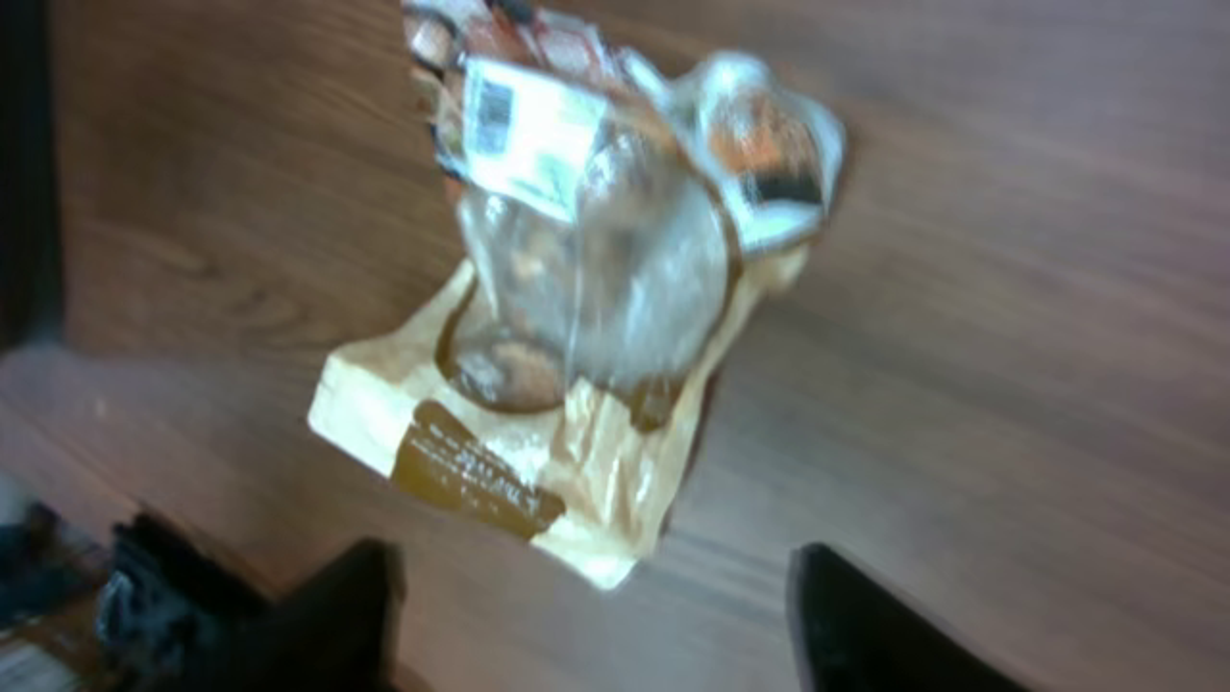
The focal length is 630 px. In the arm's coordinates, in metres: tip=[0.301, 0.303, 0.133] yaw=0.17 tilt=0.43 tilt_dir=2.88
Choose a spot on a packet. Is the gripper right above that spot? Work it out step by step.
Packet: pixel (639, 183)
Where the gripper would land: (765, 348)
Error right in the image ≈ -0.036 m
Error up in the image ≈ 0.057 m
Image right, in the arm's axes = (cos(yaw), sin(yaw)) = (cos(0.17), sin(0.17)) = (0.986, 0.169)
Image up, in the arm's axes = (-sin(yaw), cos(yaw)) = (-0.169, 0.986)
Move = error right * image right + error up * image up = -0.036 * (0.986, 0.169) + 0.057 * (-0.169, 0.986) = (-0.045, 0.050) m
Goal = tip + move = (0.301, 0.303) + (-0.045, 0.050) = (0.256, 0.353) m
Distance to move = sqrt((-0.045)^2 + 0.050^2) = 0.067 m
Lined up (within 0.02 m)? 0.067 >= 0.02, so no
